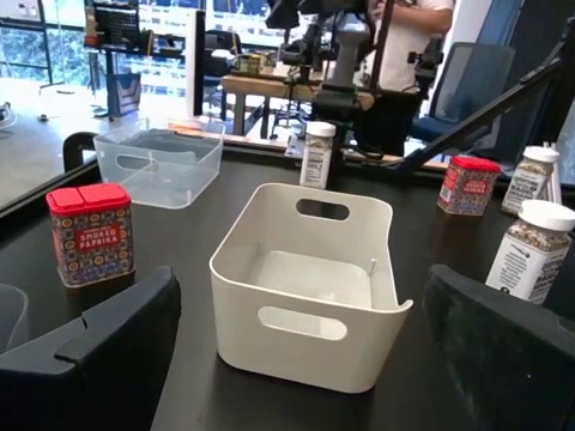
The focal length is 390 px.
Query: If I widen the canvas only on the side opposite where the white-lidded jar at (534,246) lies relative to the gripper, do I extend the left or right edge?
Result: left
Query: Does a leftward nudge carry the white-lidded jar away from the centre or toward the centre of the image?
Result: toward the centre
